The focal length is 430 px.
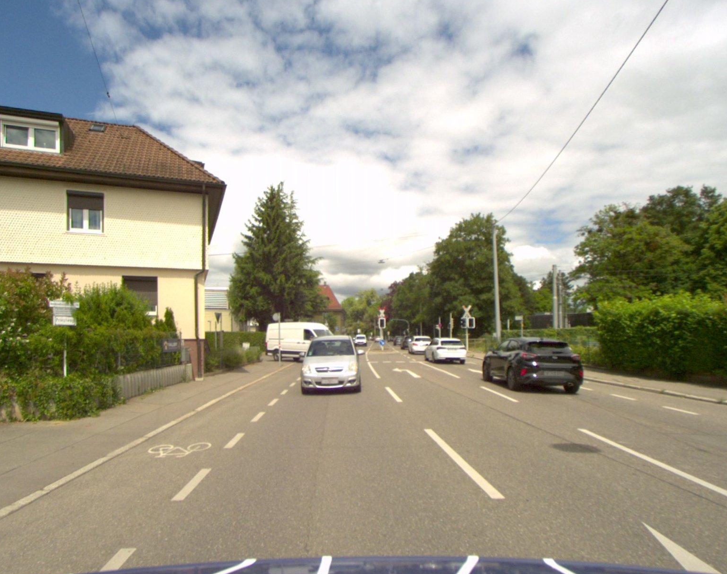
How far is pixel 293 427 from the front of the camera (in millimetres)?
7749

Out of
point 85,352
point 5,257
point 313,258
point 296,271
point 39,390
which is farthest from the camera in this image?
point 313,258

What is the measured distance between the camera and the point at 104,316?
973 cm

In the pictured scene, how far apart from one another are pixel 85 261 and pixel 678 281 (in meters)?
62.0

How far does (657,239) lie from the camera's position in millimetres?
50949

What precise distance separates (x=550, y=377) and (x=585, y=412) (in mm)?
1943

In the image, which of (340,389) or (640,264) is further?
(640,264)

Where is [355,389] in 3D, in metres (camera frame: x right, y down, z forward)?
(-0.31, 3.03, 12.48)

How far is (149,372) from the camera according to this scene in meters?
11.2

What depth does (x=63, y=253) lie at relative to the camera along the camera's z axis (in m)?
13.8

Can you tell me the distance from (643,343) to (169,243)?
1680cm

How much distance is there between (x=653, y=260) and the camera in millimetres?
56544

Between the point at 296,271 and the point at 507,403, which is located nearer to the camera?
the point at 507,403

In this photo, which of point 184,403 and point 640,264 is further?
point 640,264

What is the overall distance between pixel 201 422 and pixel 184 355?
18.8 ft

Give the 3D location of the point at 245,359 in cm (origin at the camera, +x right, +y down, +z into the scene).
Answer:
(-616, 372, 2146)

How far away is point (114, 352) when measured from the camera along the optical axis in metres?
9.42

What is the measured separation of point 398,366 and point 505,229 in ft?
136

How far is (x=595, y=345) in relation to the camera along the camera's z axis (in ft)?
60.1

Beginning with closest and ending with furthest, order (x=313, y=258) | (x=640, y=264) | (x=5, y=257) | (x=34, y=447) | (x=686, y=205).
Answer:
1. (x=34, y=447)
2. (x=5, y=257)
3. (x=313, y=258)
4. (x=640, y=264)
5. (x=686, y=205)

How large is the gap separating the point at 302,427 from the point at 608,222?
56.6 meters

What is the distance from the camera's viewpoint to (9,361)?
23.8ft

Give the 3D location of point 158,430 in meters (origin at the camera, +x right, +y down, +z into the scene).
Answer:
(-3.88, 2.68, 7.54)
